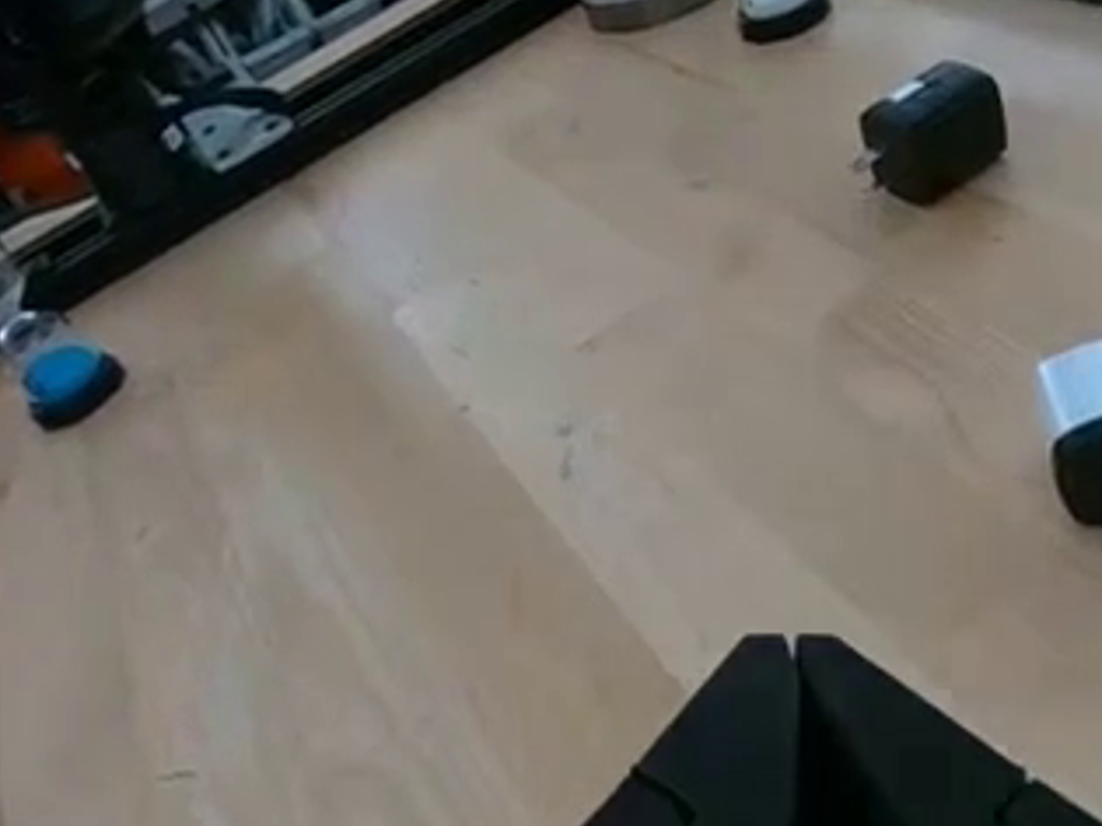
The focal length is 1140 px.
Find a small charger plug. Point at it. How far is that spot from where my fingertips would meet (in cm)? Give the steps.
Where the fingertips would meet: at (788, 684), depth ≈ 10.9 cm
Small charger plug: at (932, 131), depth ≈ 37.9 cm
Ahead = object depth − fingertip depth = 37.9 − 10.9 = 27.0 cm
Right of the fingertips ≈ 7.4 cm
Down from the fingertips ≈ -13.8 cm
Straight-line distance = √(ahead² + right² + down²) = √(27.0² + 7.4² + (-13.8)²) = 31.2 cm
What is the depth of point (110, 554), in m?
0.427
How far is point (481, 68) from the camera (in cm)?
65.3
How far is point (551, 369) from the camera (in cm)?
40.8
